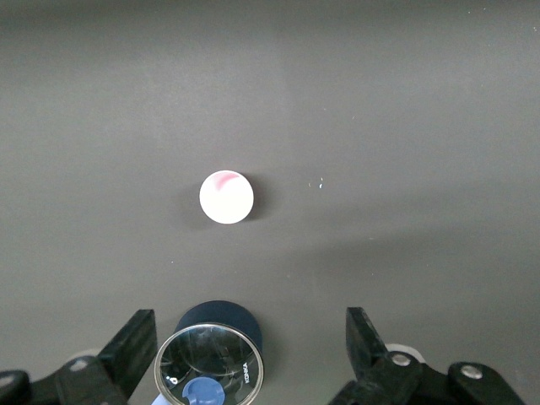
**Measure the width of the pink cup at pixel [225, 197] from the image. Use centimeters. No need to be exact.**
8 cm

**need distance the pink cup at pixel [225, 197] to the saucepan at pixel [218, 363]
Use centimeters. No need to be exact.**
27 cm

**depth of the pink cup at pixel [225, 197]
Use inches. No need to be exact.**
18 in

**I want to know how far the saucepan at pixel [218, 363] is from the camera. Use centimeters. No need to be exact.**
53 cm

